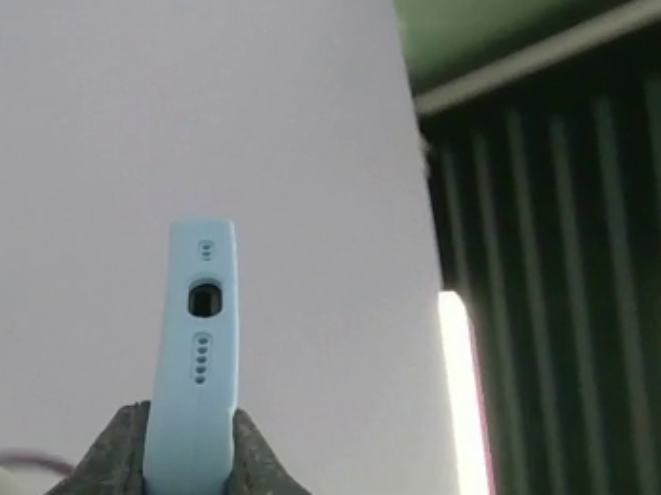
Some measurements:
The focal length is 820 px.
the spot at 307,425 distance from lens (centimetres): 86
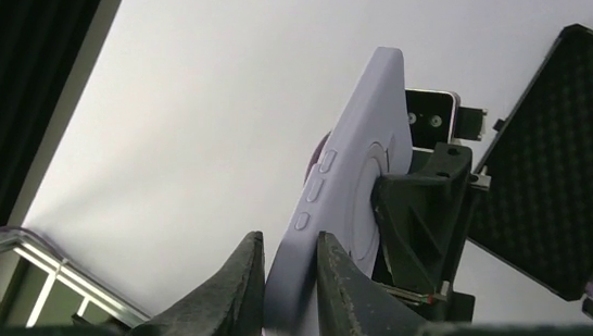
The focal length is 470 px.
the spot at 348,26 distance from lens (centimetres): 75
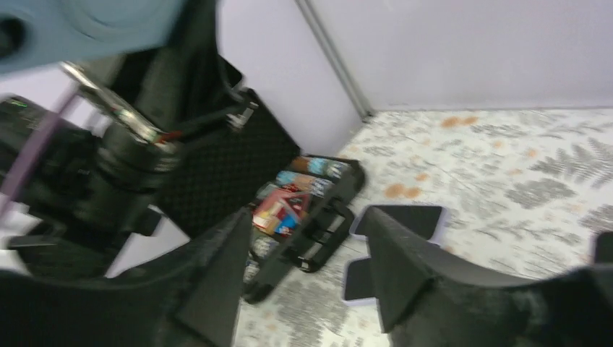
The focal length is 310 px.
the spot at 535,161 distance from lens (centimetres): 45
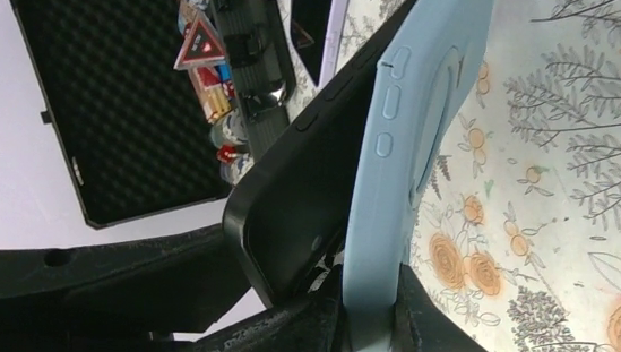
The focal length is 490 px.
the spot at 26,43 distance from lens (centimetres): 71
